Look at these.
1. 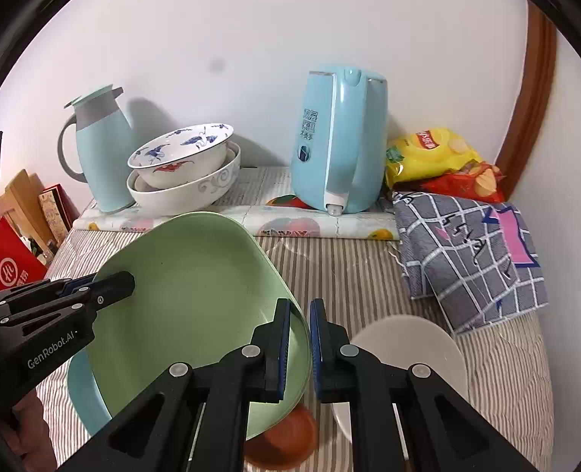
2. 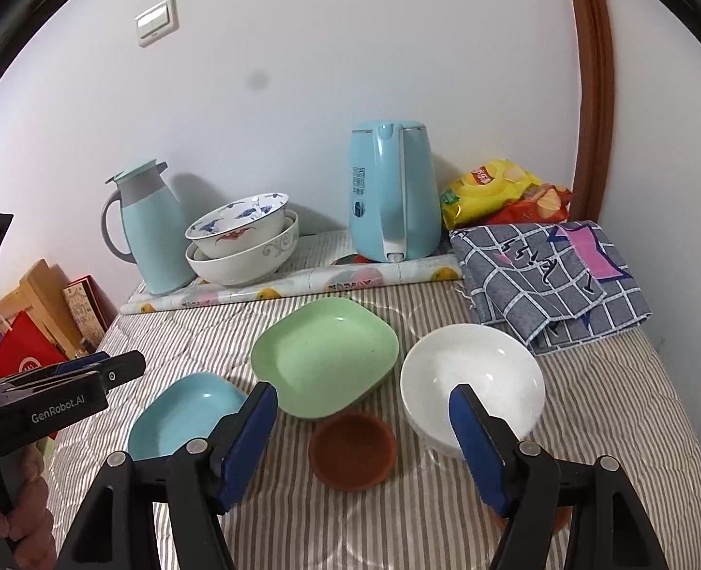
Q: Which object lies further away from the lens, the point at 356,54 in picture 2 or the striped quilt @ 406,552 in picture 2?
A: point at 356,54 in picture 2
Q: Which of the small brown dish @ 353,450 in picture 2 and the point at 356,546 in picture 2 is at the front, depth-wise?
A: point at 356,546 in picture 2
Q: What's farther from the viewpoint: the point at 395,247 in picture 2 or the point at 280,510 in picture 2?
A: point at 395,247 in picture 2
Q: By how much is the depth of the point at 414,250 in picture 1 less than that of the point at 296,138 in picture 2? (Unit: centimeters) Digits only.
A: 23.2
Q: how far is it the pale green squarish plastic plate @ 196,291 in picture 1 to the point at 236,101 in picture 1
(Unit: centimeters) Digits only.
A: 35.6
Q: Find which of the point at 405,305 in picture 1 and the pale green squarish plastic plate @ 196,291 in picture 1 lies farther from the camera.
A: point at 405,305 in picture 1
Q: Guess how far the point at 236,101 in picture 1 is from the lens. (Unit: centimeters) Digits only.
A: 36.6
